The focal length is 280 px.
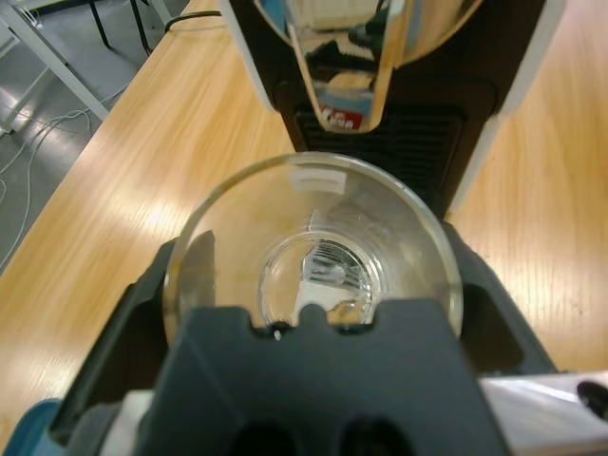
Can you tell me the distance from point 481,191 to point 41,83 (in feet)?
10.343

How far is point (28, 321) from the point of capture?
250mm

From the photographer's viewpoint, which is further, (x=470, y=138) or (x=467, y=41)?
(x=470, y=138)

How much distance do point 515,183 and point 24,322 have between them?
0.432 metres

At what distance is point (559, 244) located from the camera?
0.184 m

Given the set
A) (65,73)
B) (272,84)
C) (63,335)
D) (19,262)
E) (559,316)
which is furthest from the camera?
(65,73)

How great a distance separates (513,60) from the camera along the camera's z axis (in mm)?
84

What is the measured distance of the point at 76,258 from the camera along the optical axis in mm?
270

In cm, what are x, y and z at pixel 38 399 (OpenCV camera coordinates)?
(-21.7, 12.2, 21.7)

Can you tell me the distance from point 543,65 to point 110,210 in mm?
433

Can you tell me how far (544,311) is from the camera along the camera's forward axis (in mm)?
171

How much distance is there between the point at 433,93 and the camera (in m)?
0.100

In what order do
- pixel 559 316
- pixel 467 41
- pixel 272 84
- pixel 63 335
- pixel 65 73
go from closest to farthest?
pixel 467 41, pixel 272 84, pixel 559 316, pixel 63 335, pixel 65 73

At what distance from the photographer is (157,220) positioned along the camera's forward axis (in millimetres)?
268

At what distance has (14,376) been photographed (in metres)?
0.230

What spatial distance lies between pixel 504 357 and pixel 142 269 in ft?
0.871

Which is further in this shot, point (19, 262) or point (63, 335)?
point (19, 262)

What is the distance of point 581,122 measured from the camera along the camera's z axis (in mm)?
215

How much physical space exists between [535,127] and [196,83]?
358mm

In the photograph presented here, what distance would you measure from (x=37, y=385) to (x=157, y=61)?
404 millimetres

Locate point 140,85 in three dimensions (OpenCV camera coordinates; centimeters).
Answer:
(-22.5, -21.2, 37.1)

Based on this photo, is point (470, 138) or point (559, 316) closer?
point (470, 138)

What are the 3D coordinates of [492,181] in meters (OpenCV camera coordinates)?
(0.137, -0.048, 0.211)
